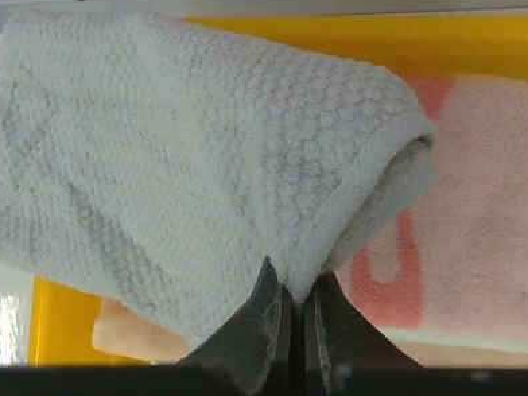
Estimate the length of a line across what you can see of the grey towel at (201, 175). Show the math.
Actual size ~ 9.9 cm
Edges: (168, 327), (234, 33)
Apparent size = sqrt((234 - 168)**2 + (327 - 33)**2) = 301 px
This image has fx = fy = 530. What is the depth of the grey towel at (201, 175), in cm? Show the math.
Depth = focal length * actual size / apparent size = 530 * 9.9 / 301 = 17.4 cm
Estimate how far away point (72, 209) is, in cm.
19.2
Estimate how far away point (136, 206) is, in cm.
18.4
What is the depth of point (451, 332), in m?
0.25
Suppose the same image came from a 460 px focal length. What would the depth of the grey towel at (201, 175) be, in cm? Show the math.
Depth = focal length * actual size / apparent size = 460 * 9.9 / 301 = 15.1 cm
